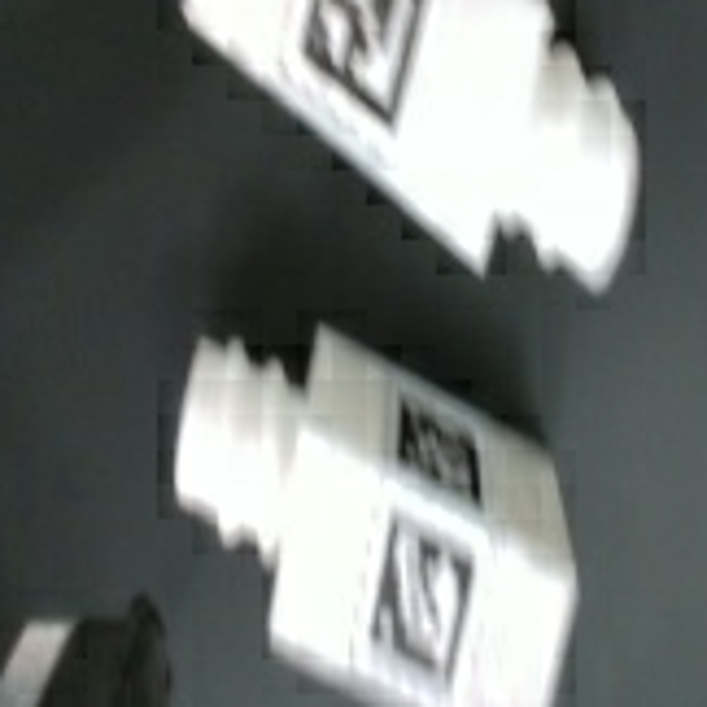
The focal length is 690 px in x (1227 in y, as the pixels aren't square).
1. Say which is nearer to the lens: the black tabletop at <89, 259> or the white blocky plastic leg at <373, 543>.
white blocky plastic leg
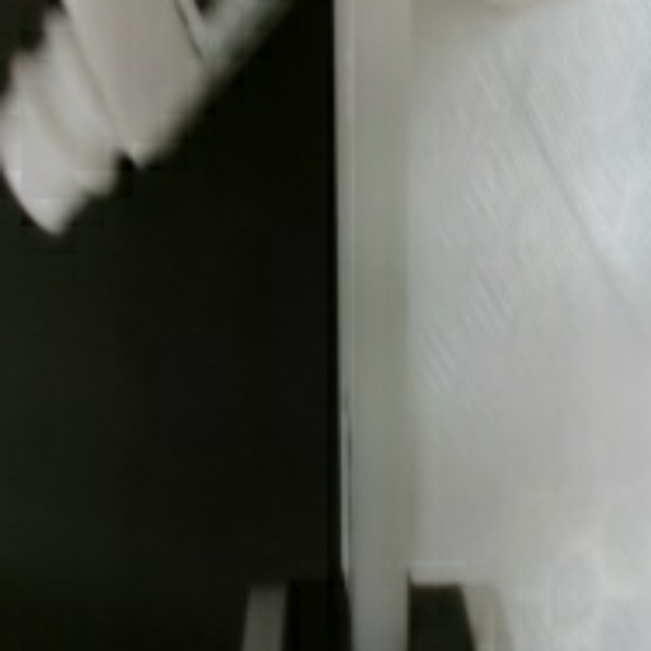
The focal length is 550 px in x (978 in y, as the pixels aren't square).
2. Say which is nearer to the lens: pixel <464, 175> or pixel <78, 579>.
pixel <464, 175>
